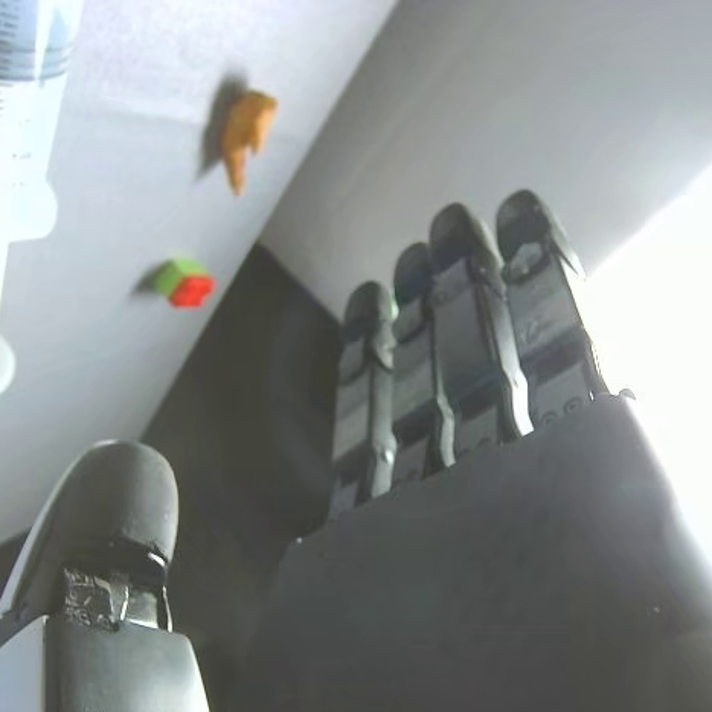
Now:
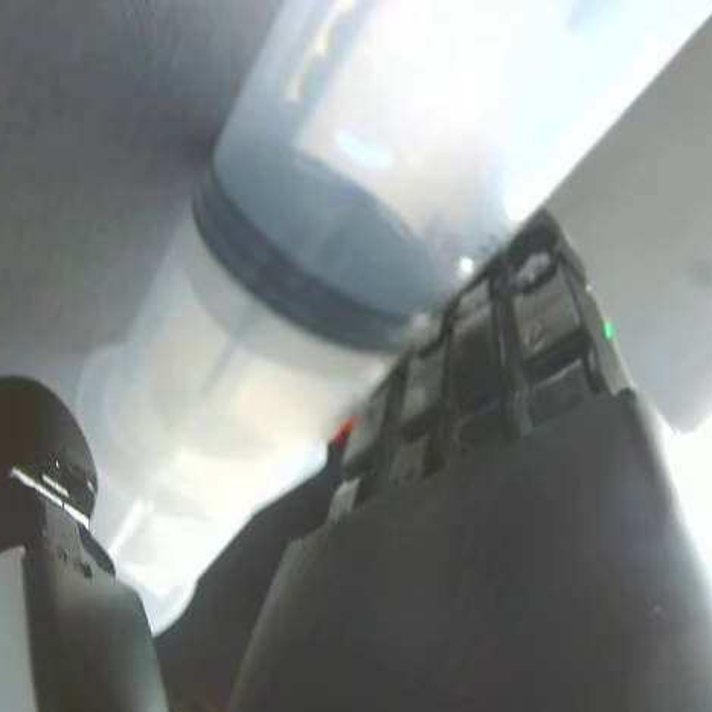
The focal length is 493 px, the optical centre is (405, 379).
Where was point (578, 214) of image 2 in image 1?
[443, 100]
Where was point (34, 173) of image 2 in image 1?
out of view
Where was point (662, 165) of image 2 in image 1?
[512, 45]
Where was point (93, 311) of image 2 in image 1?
out of view
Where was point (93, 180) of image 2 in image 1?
out of view
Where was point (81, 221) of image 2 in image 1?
out of view
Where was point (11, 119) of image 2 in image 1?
out of view
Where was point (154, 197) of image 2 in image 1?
out of view
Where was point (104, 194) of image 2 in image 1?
out of view
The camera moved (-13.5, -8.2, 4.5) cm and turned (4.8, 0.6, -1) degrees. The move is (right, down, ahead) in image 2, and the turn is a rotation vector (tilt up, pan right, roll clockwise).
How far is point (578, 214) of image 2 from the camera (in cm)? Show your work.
Match in image 1: (443, 100)
Lens distortion: small
Without the rotation = (443, 100) rotated by (-4.8, -0.6, 1) degrees = (441, 153)
Disparity in x = 441 - 578 = -137 px
Pixels from centre = 441 - 405 = 36 px
Depth = (focal length × move right - pixels from centre × move ahead) / disparity = (493 × (-13.5) - 36 × 4.5) / (-137) = (-6655.5 - 162) / (-137) = -6817.5 / (-137) = 49.8 cm
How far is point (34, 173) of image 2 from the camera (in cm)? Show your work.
Match in image 1: out of view, so can't triangulate
Estimated depth ≈ 9.8 cm
